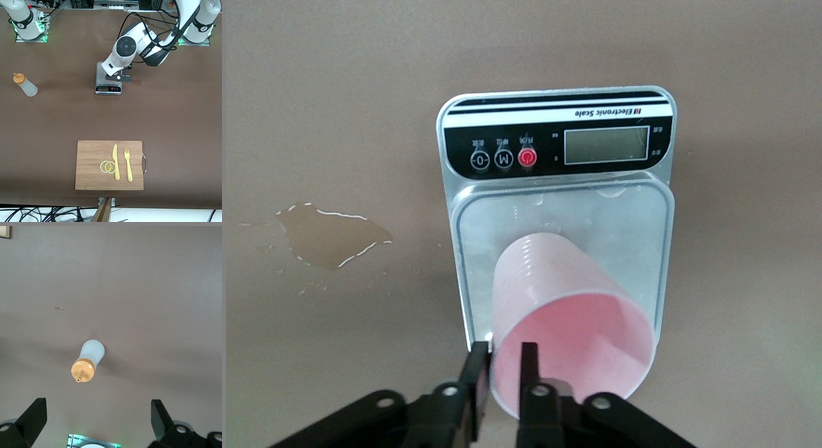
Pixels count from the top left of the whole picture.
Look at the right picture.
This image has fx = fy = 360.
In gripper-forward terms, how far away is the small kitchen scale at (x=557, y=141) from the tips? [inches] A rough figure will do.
3 inches
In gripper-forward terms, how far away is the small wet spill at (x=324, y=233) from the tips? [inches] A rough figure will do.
4 inches
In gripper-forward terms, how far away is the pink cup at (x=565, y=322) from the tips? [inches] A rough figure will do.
2 inches
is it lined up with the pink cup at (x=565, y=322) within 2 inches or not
Yes
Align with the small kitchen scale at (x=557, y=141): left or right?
Right
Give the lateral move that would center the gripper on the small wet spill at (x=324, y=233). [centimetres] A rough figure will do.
Left: 13 centimetres
